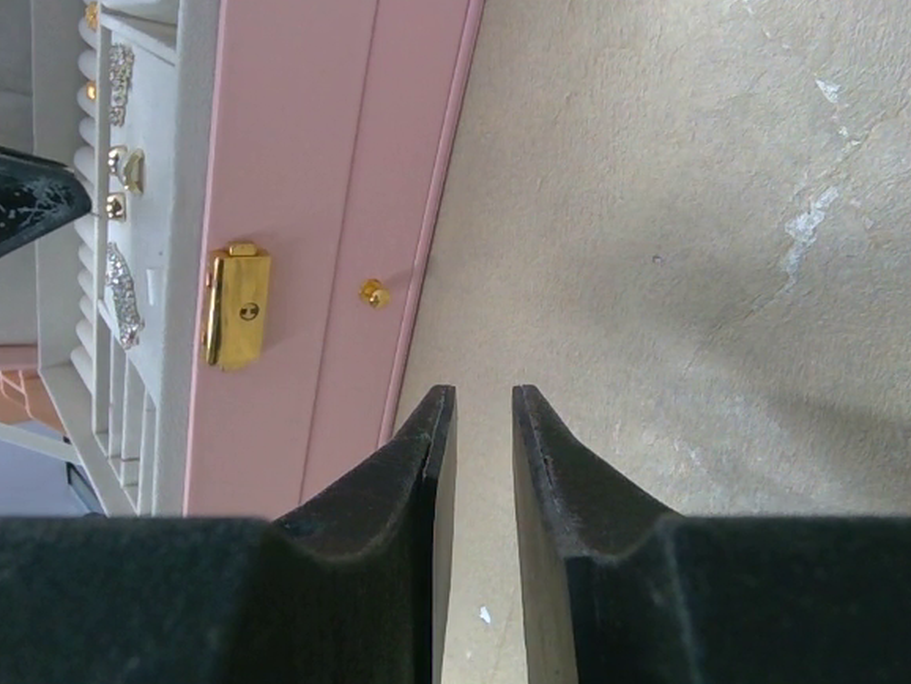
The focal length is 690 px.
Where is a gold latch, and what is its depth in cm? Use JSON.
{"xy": [238, 265], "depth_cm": 18.3}
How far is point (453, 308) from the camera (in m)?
0.229
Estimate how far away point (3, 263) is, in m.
0.318
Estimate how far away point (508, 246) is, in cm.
20.7
